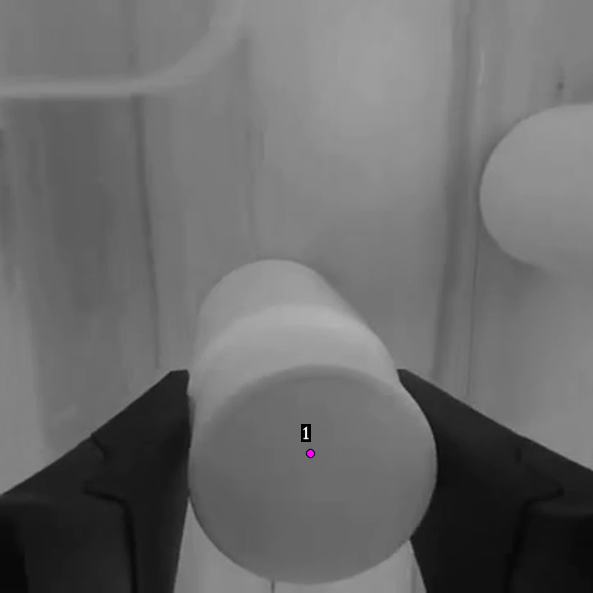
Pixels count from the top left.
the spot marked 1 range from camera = 0.075 m
